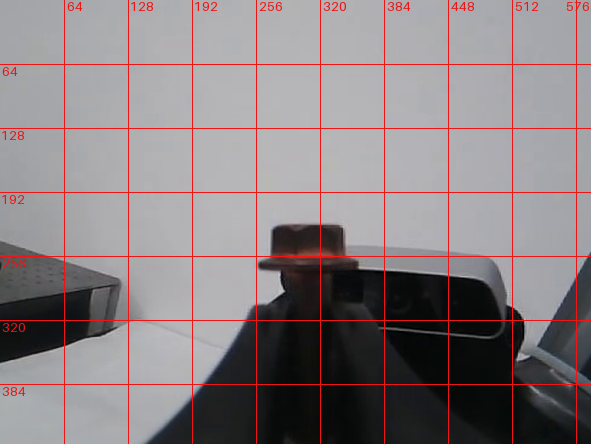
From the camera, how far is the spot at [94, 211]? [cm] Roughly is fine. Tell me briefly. Its depth is about 95 cm.
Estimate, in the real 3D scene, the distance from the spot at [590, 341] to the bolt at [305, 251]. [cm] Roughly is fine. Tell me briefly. 34 cm
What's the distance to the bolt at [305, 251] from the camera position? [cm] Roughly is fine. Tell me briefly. 12 cm.
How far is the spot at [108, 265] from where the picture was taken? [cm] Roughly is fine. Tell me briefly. Estimated at 95 cm.
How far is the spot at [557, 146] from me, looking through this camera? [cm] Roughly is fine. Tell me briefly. Depth: 72 cm.
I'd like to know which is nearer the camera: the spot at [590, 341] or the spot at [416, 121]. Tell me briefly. I'd say the spot at [590, 341].
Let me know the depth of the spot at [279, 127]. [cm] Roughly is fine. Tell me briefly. It's roughly 84 cm from the lens.
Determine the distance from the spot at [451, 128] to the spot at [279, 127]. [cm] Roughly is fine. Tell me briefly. Just about 24 cm.
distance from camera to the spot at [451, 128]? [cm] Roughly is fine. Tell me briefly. It's about 76 cm away.
